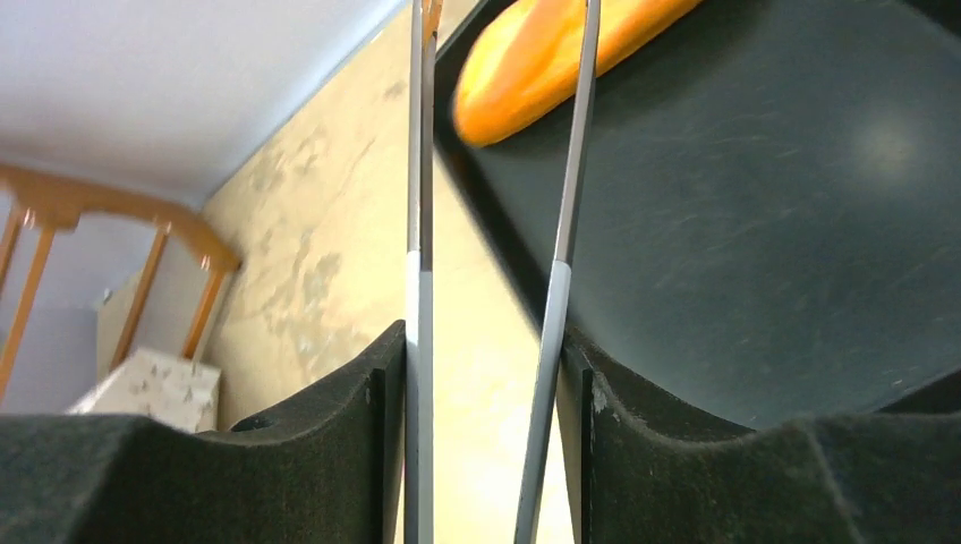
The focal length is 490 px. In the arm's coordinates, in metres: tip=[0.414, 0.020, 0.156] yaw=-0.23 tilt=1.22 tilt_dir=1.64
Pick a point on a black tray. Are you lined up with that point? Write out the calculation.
Black tray: pixel (765, 291)
Going straight down, the gripper lands at: (655, 353)
Error right in the image ≈ 0.054 m
Error up in the image ≈ 0.027 m
Image right, in the arm's axes = (cos(yaw), sin(yaw)) = (cos(-0.23), sin(-0.23)) = (0.974, -0.228)
Image up, in the arm's axes = (-sin(yaw), cos(yaw)) = (0.228, 0.974)
Move = error right * image right + error up * image up = 0.054 * (0.974, -0.228) + 0.027 * (0.228, 0.974) = (0.059, 0.014) m
Goal = tip + move = (0.414, 0.020) + (0.059, 0.014) = (0.473, 0.034) m
Length of the move = sqrt(0.059^2 + 0.014^2) = 0.061 m
Lined up (within 0.02 m)? 0.061 >= 0.02, so no
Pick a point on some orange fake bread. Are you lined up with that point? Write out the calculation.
Orange fake bread: pixel (518, 76)
Going straight down, the gripper lands at: (655, 353)
Error right in the image ≈ -0.048 m
Error up in the image ≈ 0.157 m
Image right, in the arm's axes = (cos(yaw), sin(yaw)) = (cos(-0.23), sin(-0.23)) = (0.974, -0.228)
Image up, in the arm's axes = (-sin(yaw), cos(yaw)) = (0.228, 0.974)
Move = error right * image right + error up * image up = -0.048 * (0.974, -0.228) + 0.157 * (0.228, 0.974) = (-0.011, 0.164) m
Goal = tip + move = (0.414, 0.020) + (-0.011, 0.164) = (0.403, 0.184) m
Length of the move = sqrt((-0.011)^2 + 0.164^2) = 0.164 m
Lined up (within 0.02 m)? 0.164 >= 0.02, so no
